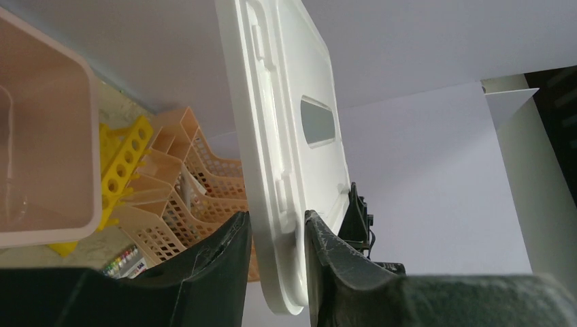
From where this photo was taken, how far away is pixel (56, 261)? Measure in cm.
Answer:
41.8 cm
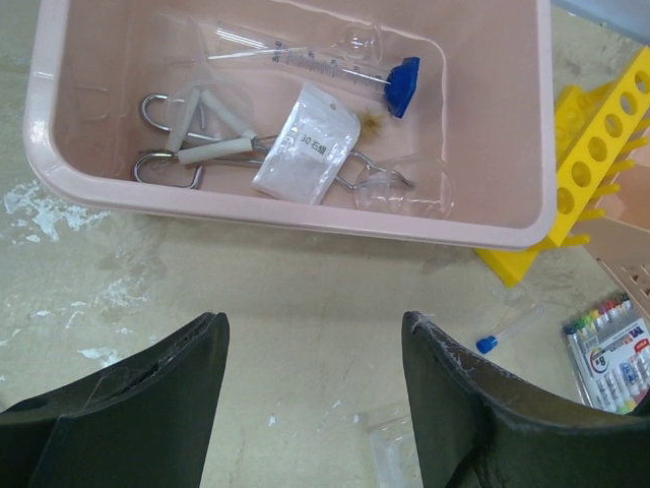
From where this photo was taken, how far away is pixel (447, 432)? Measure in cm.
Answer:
9.0 cm
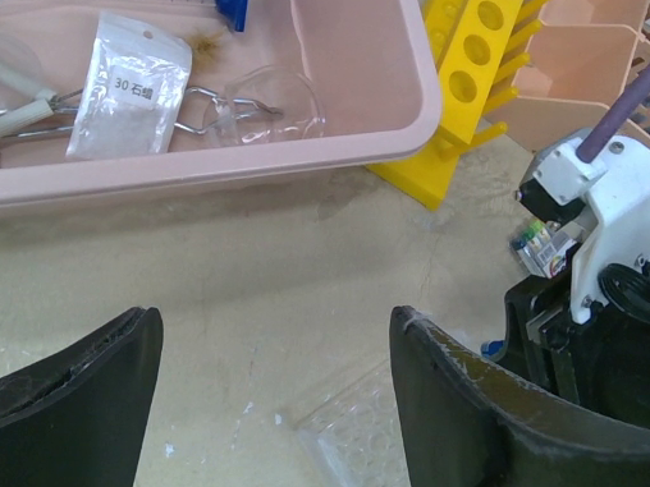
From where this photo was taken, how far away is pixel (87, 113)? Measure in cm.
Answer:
31.6 cm
